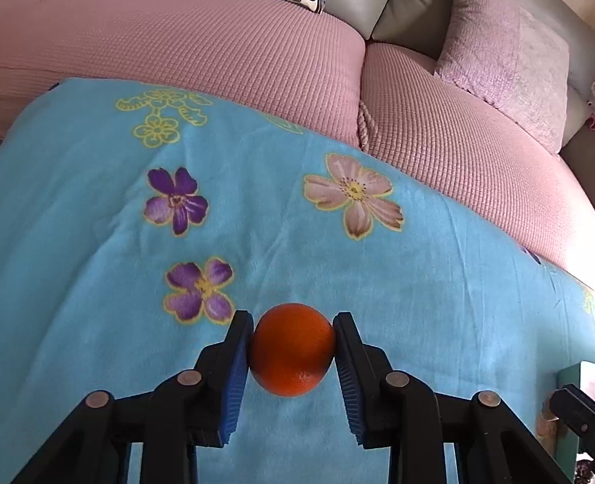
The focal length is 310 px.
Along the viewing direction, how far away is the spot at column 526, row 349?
0.224 m
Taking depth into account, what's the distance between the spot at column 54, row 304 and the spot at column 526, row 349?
0.367 m
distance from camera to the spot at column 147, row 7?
0.336 m
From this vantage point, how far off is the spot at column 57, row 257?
0.137 m
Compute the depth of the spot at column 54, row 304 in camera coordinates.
0.125 m
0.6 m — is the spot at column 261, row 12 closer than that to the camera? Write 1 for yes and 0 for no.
1
